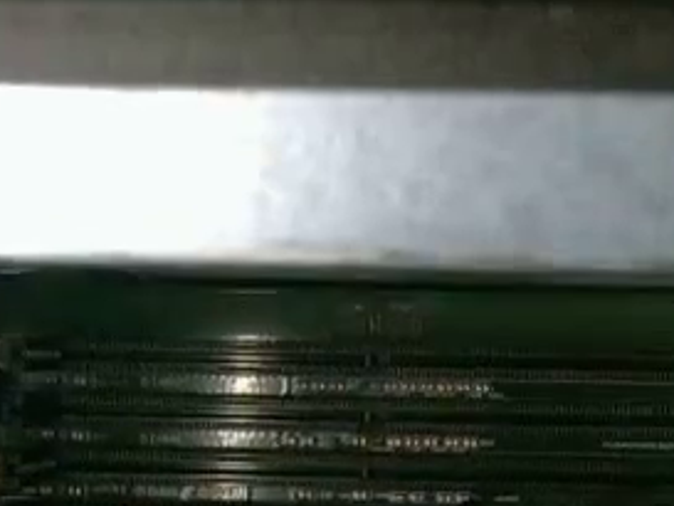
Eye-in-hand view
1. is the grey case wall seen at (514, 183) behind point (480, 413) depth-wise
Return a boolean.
False
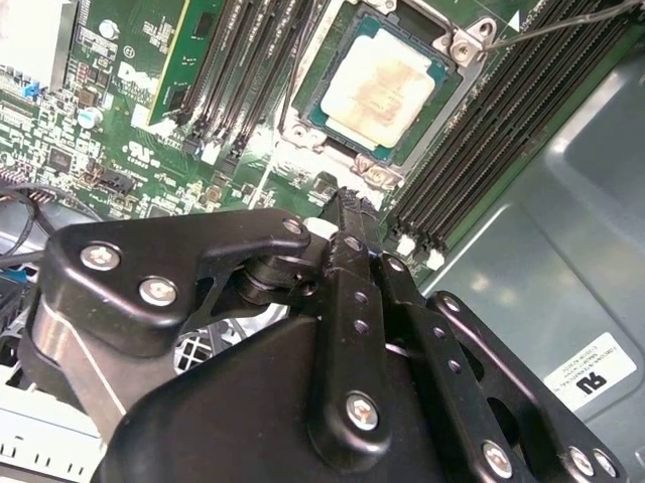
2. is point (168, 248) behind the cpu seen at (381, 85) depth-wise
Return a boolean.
False
